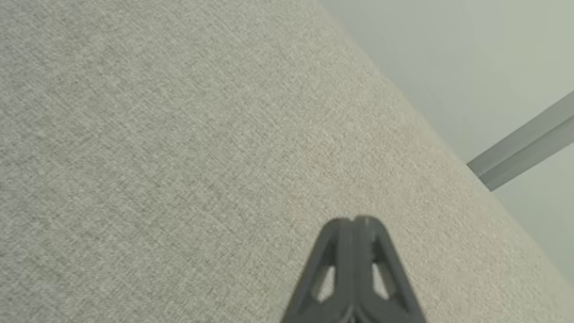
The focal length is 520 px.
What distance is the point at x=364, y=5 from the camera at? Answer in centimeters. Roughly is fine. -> approx. 69 cm
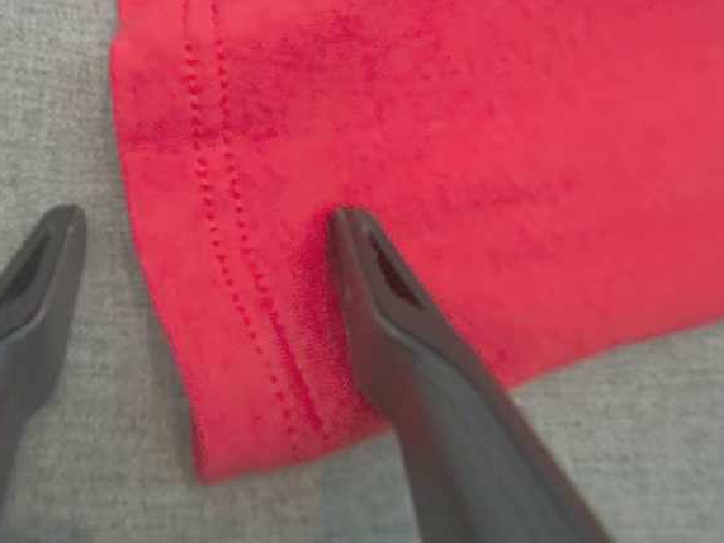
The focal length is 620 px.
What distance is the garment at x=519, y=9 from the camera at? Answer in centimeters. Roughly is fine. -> approx. 13 cm
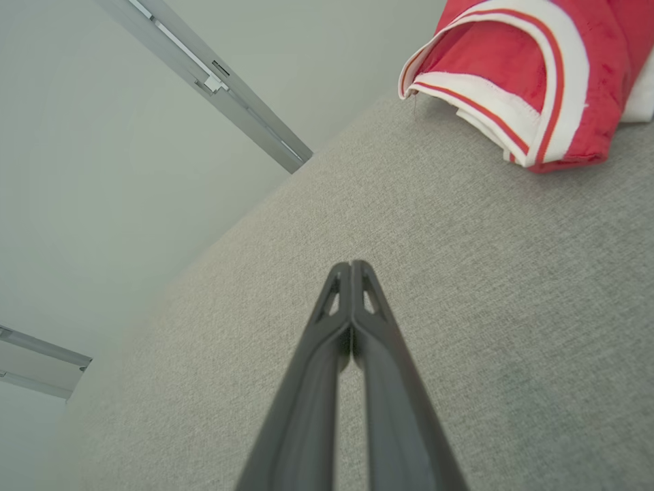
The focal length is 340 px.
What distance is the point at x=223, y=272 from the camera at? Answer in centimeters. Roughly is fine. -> approx. 38 cm
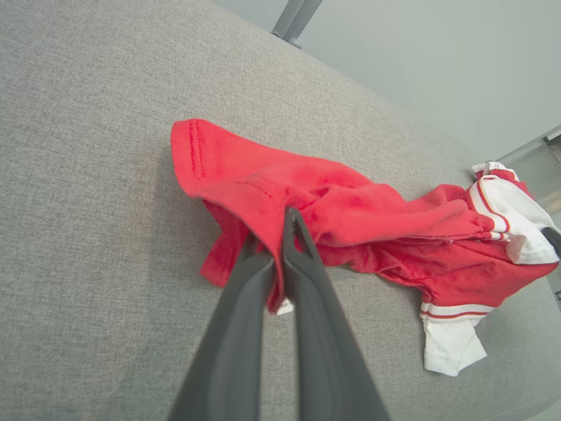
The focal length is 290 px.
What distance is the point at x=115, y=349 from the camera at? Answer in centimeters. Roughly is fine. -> approx. 15 cm
